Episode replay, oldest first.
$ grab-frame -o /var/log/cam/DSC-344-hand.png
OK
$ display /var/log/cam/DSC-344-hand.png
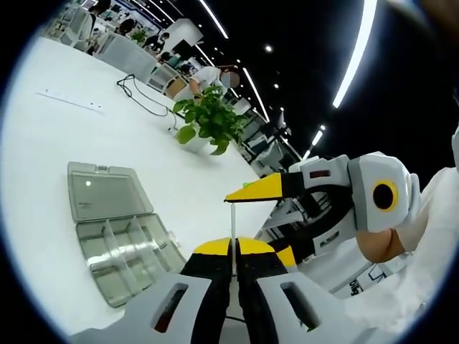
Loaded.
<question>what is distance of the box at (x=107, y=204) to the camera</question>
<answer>18.4 cm</answer>
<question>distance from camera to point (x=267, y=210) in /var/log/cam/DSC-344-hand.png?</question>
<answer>104.3 cm</answer>
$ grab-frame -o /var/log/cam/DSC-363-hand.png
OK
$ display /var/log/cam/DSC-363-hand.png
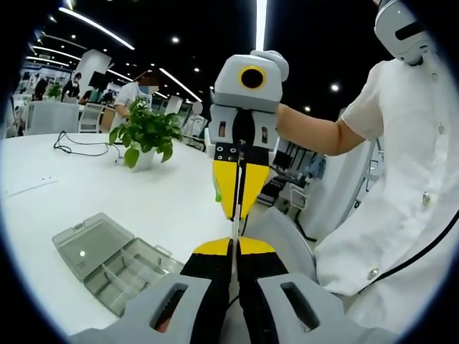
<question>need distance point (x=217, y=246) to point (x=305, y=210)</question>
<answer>273.0 cm</answer>
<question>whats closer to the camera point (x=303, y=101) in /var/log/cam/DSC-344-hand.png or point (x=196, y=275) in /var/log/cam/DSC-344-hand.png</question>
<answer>point (x=196, y=275) in /var/log/cam/DSC-344-hand.png</answer>
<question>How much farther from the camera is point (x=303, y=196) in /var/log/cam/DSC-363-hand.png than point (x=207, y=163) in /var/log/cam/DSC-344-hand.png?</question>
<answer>127.8 cm</answer>
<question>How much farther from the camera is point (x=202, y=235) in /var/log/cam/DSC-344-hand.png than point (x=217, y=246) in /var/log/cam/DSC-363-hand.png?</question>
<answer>27.6 cm</answer>
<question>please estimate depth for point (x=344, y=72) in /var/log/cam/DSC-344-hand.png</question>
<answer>178.2 cm</answer>
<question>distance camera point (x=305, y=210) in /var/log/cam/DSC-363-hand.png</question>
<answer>240.4 cm</answer>
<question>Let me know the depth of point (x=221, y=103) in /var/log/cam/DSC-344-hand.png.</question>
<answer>61.8 cm</answer>
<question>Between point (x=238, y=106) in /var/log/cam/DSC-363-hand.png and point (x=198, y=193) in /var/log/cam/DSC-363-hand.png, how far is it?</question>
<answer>54.3 cm</answer>
